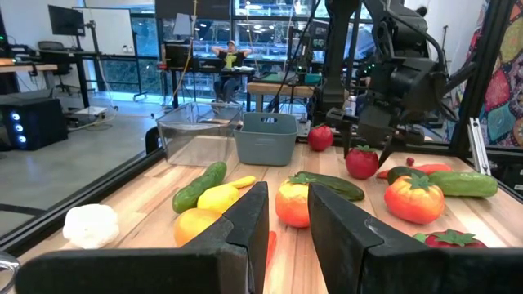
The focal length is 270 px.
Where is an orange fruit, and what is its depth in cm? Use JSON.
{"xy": [197, 219], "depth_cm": 31.5}
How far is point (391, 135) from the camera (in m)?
0.498
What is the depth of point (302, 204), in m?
0.364
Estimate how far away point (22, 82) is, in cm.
301.3
